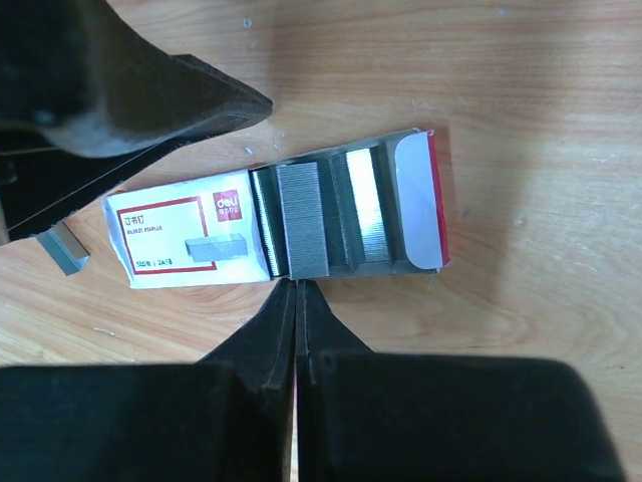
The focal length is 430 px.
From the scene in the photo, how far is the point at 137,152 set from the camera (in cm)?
10.9

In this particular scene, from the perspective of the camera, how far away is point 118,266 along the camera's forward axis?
187mm

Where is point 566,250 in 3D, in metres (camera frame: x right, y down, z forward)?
(0.066, 0.003, 0.120)

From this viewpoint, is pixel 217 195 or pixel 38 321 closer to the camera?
pixel 217 195

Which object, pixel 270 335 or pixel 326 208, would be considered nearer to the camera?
pixel 270 335

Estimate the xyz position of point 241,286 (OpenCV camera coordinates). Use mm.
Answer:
(-31, 17, 164)

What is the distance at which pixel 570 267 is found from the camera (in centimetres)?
12.0

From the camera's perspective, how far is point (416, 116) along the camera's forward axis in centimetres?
12.5

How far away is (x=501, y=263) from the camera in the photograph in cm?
12.7

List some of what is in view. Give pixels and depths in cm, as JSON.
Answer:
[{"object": "short grey metal staple strip", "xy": [63, 249], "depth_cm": 19.0}]

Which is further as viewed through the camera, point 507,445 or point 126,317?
point 126,317

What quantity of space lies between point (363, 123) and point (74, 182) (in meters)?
0.08

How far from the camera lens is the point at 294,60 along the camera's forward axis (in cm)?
13.4

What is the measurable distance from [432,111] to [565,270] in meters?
0.06

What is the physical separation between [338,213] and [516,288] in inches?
2.20

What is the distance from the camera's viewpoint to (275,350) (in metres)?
0.08

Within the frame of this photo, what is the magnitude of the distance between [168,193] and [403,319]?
0.301 feet

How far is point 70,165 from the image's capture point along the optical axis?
0.10m
